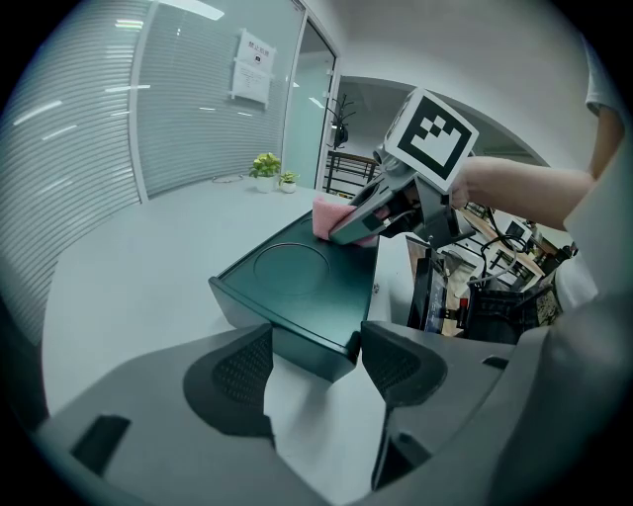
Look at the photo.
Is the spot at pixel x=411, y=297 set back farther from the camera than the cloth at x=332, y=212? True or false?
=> True.
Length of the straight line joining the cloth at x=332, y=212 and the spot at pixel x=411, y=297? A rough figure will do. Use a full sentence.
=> In the real scene, the cloth at x=332, y=212 and the spot at pixel x=411, y=297 are separated by 19 cm, point to point.
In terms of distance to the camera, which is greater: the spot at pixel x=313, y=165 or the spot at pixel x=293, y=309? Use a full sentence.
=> Of the spot at pixel x=313, y=165 and the spot at pixel x=293, y=309, the one farther from the camera is the spot at pixel x=313, y=165.
